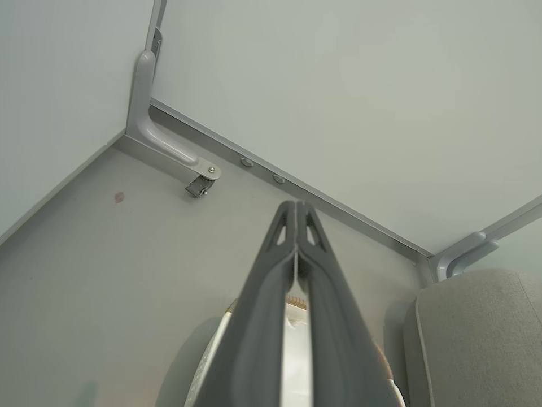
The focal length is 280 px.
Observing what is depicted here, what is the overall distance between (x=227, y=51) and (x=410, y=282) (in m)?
0.816

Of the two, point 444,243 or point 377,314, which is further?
point 444,243

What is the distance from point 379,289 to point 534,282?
350 millimetres

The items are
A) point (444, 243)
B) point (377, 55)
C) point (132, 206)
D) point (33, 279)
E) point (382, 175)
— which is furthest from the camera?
point (444, 243)

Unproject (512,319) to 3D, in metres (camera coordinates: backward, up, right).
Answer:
(-0.435, -0.200, 0.413)

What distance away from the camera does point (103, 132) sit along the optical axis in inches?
19.28

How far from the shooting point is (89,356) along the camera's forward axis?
0.406 metres

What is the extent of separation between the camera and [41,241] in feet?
1.519

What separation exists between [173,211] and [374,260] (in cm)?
58.9

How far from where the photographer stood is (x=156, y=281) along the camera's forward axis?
0.510 m

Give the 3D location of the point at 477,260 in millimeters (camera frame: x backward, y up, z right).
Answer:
(-827, -184, 660)

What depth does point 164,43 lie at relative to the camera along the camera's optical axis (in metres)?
0.564

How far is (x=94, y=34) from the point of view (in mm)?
329

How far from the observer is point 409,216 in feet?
2.504

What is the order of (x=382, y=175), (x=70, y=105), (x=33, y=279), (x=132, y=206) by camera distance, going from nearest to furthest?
(x=70, y=105) → (x=33, y=279) → (x=132, y=206) → (x=382, y=175)

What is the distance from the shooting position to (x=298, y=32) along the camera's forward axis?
19.81 inches

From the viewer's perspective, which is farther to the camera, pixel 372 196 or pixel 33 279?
pixel 372 196

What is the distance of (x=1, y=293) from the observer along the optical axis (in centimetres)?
40.1

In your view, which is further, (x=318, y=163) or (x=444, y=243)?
(x=444, y=243)

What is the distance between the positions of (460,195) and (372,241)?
0.947 ft

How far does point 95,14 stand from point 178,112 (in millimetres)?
364

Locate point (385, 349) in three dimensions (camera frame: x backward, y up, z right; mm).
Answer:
(-644, -351, 275)

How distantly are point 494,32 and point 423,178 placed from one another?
0.336 metres
